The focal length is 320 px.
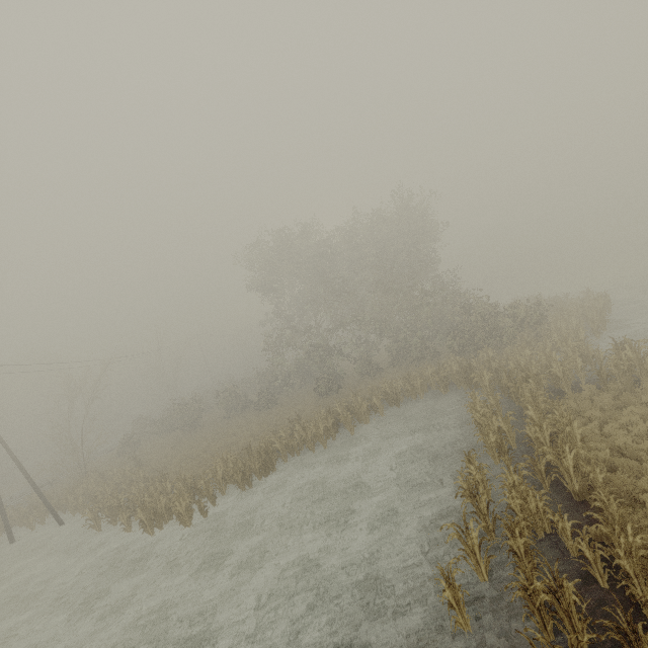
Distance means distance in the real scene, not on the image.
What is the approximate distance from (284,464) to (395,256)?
1992 cm

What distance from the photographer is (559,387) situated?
16094 mm

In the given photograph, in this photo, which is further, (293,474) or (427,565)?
(293,474)

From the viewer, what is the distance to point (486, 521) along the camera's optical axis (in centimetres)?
872

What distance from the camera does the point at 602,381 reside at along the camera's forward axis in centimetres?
1391

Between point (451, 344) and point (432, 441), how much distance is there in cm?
1196

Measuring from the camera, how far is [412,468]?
13.8m

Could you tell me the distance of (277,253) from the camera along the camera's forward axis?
32656 mm

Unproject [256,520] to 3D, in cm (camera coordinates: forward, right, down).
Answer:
(1412, -293, 858)

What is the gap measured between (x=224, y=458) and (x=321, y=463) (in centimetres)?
569

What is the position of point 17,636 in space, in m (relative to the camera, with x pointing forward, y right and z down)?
(12.26, -11.59, 11.82)

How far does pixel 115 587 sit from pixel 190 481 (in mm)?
5465

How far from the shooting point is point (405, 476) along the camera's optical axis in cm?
1337

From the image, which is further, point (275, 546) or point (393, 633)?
point (275, 546)

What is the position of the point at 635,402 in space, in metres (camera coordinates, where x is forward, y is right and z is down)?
(11.80, 11.34, 2.86)

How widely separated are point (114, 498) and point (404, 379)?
18.9 m

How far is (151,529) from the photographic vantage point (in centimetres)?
1588

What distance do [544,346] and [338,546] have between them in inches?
636

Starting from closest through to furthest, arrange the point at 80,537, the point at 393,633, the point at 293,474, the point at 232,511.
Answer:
1. the point at 393,633
2. the point at 232,511
3. the point at 293,474
4. the point at 80,537

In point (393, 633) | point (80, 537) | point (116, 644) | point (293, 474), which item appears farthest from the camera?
point (80, 537)

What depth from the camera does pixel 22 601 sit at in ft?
47.6

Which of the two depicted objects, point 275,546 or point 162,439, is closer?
point 275,546
